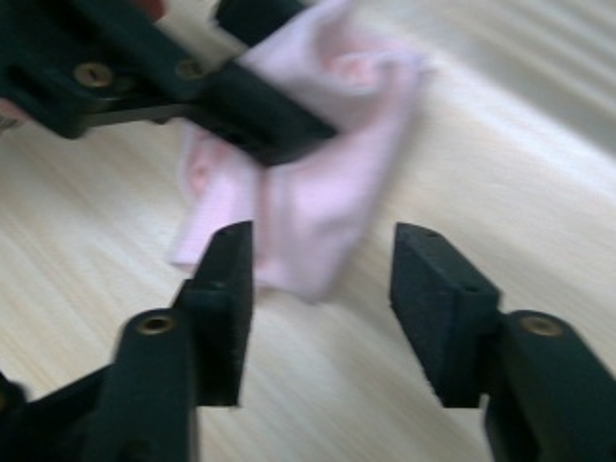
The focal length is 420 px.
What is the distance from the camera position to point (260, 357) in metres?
0.145

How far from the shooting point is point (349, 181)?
0.135 meters

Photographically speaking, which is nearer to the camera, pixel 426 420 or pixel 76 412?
pixel 76 412

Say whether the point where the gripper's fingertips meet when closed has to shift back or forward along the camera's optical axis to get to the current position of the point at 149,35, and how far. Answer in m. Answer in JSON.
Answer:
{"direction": "back", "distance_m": 0.022}

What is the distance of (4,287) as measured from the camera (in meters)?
0.168

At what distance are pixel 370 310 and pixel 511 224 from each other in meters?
0.052

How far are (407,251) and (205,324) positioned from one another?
46mm

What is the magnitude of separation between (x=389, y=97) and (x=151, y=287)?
109mm

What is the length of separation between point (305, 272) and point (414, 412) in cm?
5.6

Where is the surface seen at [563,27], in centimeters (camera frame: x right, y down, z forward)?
(8.0, -6.4, 13.4)

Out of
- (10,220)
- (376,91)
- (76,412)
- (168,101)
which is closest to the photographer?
(76,412)

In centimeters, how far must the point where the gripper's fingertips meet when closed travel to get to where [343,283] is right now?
3.2

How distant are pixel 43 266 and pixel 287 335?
0.106m

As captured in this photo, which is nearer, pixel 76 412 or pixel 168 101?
pixel 76 412

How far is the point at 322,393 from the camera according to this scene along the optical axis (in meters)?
0.140

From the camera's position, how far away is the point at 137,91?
9.7cm

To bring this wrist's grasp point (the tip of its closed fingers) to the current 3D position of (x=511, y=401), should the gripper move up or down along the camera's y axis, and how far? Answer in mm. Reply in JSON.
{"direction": "down", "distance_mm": 20}

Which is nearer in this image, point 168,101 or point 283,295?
point 168,101

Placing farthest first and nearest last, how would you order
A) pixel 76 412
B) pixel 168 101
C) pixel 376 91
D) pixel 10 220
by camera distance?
pixel 10 220
pixel 376 91
pixel 168 101
pixel 76 412

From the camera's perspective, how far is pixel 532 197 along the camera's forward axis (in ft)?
0.434

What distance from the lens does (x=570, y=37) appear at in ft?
0.439

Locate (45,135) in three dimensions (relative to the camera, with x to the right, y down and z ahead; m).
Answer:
(-0.111, -0.040, 0.170)

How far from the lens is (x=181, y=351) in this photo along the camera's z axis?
0.062 m

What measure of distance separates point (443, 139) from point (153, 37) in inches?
3.66

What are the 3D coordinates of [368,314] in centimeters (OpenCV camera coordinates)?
(2.0, 2.8, 13.9)

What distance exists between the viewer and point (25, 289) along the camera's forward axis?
166mm

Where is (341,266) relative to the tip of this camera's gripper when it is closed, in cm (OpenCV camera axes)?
(0.8, 0.6, 2.8)
